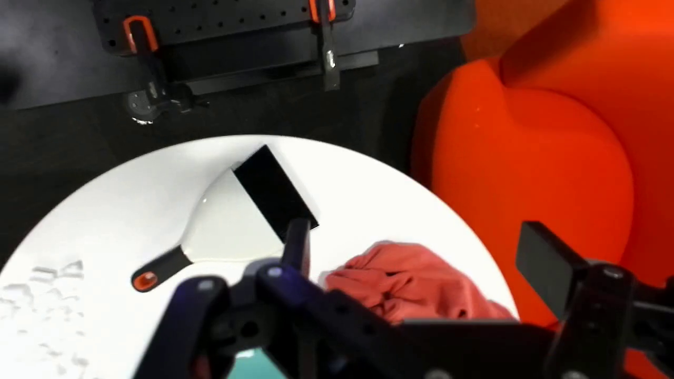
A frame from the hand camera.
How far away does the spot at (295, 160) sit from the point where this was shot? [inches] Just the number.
23.4
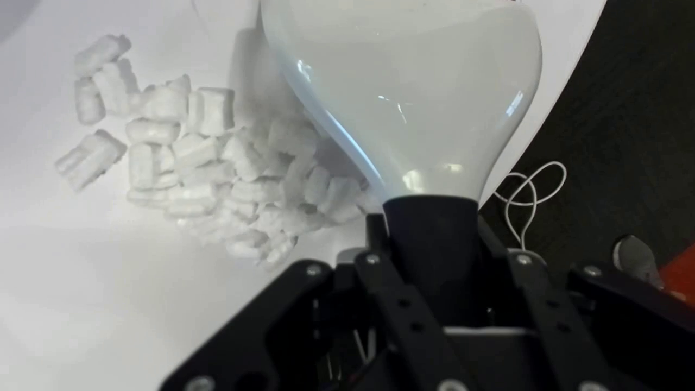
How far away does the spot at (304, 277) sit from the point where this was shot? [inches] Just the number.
4.5
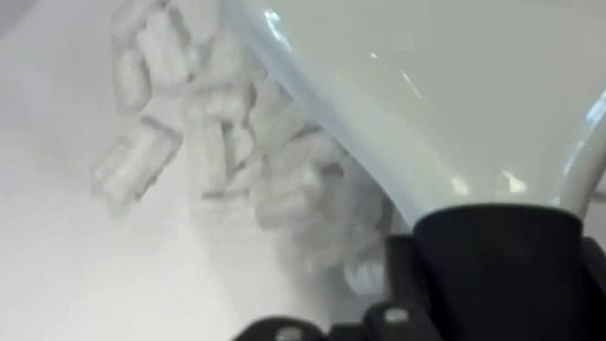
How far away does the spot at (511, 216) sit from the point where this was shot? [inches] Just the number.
5.7
